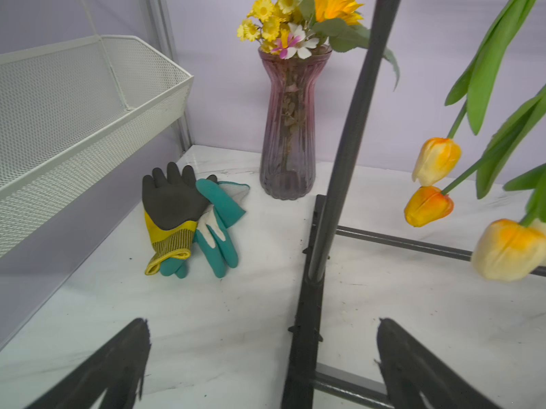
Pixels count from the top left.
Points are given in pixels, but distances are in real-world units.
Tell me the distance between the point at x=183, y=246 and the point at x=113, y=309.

10.7 cm

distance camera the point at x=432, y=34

36.6 cm

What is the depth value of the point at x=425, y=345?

25.2 cm

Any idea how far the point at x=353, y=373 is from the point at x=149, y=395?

19.7 cm

